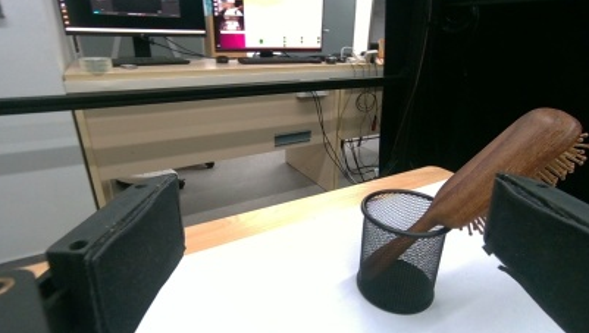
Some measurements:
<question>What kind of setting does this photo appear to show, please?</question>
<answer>It appears to be an indoor office or lab workspace with desks and computers.</answer>
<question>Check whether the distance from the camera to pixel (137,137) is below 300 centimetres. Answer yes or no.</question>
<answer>Yes</answer>
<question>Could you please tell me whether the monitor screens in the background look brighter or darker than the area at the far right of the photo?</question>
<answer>The screens look brighter</answer>
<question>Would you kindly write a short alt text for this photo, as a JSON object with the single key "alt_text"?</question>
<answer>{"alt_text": "A wooden hairbrush standing in a black mesh cup, seen between two dark gripper fingers"}</answer>
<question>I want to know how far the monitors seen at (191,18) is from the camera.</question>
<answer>156 centimetres</answer>
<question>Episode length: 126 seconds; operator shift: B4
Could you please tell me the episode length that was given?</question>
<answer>126 seconds</answer>
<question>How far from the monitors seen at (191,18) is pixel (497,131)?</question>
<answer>151 centimetres</answer>
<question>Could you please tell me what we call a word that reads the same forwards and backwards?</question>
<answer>A palindrome</answer>
